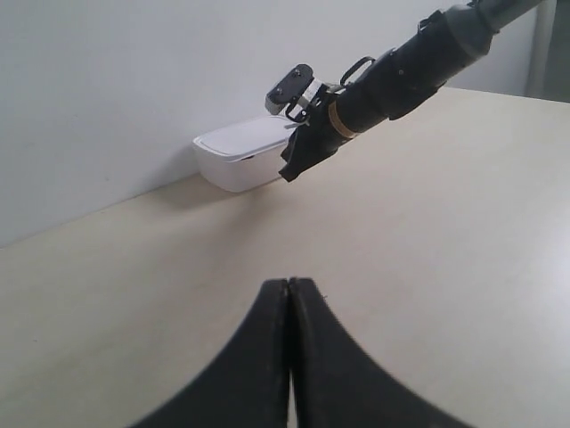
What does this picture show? A dark robot arm reaches in from the upper right beside a box on a wide pale surface, with a dark pointed shape in the foreground.
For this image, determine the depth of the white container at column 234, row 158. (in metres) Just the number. 0.567
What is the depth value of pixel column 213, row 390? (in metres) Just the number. 0.068
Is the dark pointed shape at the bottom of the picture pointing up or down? Pointing up
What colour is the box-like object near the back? The box-like object is white.
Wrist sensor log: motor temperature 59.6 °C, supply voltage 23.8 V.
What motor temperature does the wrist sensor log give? The motor temperature is 59.6 °C.
